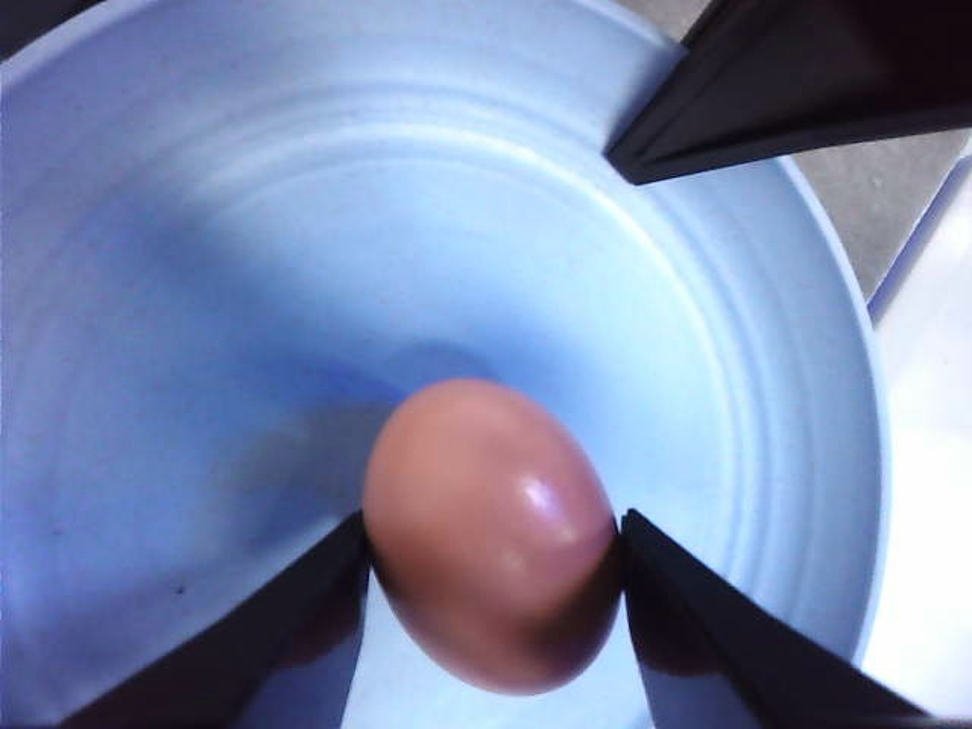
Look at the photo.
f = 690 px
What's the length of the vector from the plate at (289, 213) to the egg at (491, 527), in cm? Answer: 7.6
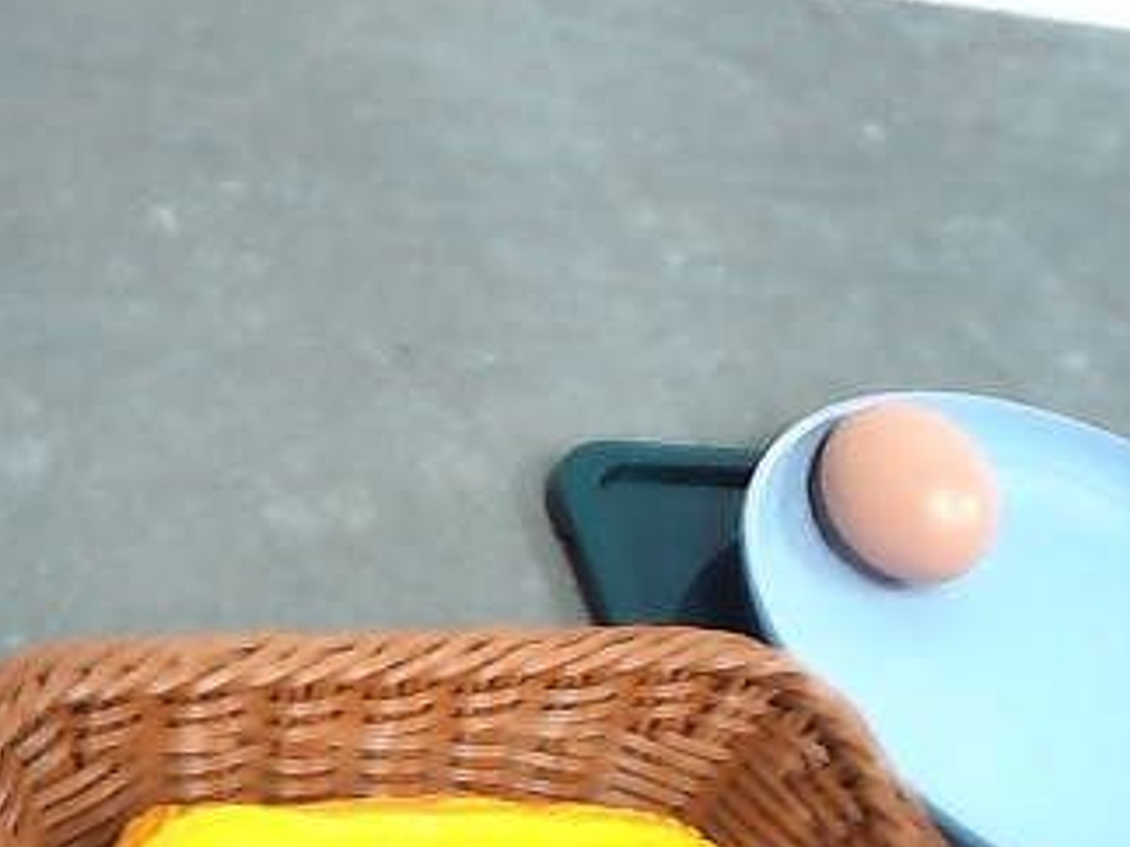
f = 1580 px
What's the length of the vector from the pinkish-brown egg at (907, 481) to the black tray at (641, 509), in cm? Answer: 7.7
